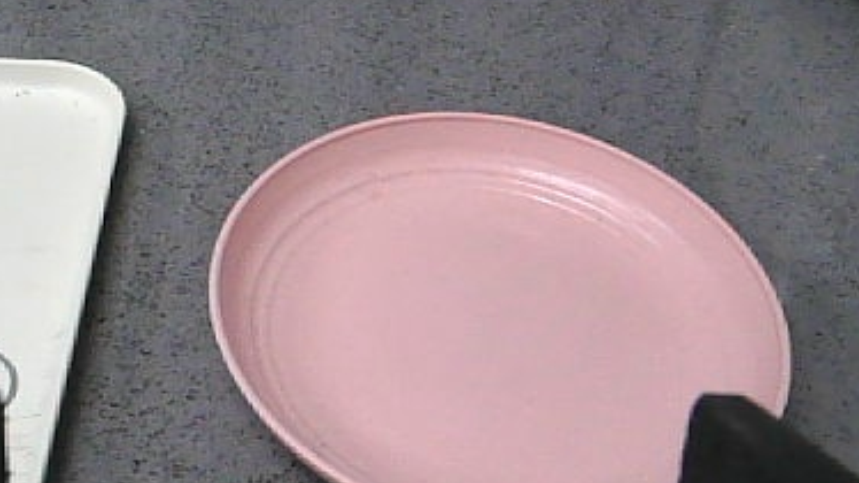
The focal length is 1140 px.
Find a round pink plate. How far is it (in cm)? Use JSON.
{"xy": [478, 311], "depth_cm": 41.1}
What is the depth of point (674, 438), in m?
0.372
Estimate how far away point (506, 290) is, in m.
0.419
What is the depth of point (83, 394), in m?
0.379
